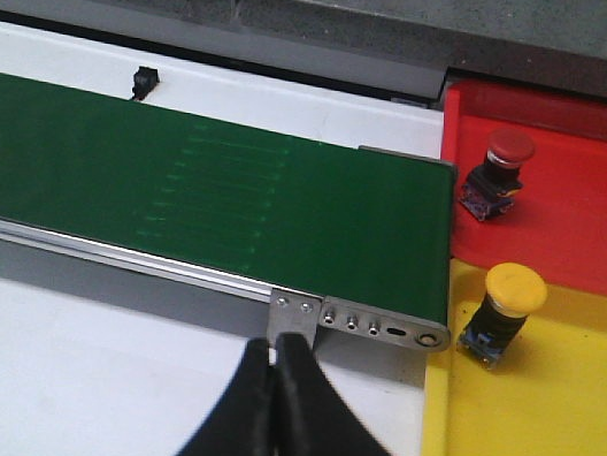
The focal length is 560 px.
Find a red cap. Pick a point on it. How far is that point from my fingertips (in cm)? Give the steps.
Where the fingertips would meet: at (286, 381), depth: about 11.7 cm
Red cap: at (509, 144), depth: about 44.9 cm
Forward = object depth - fingertip depth = 44.9 - 11.7 = 33.2 cm
Right of the fingertips: about 18.4 cm
Down from the fingertips: about -9.6 cm
Distance = sqrt(forward^2 + right^2 + down^2) = sqrt(33.2^2 + 18.4^2 + (-9.6)^2) = 39.2 cm
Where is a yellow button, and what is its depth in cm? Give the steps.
Position in the image: (514, 286)
Edges: (499, 264), (532, 311)
Span in pixels = sqrt((532 - 499)^2 + (311 - 264)^2) = 57 px
Physical span: about 3.6 cm
Distance from the camera = focal length * physical span / span in pixels = 560 * 3.6 / 57 = 35.4 cm
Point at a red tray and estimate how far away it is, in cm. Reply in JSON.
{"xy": [573, 227], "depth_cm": 49.9}
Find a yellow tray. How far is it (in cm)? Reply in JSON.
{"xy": [537, 435], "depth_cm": 37.1}
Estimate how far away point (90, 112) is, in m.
0.462
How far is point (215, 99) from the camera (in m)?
0.598
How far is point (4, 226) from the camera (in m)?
0.384
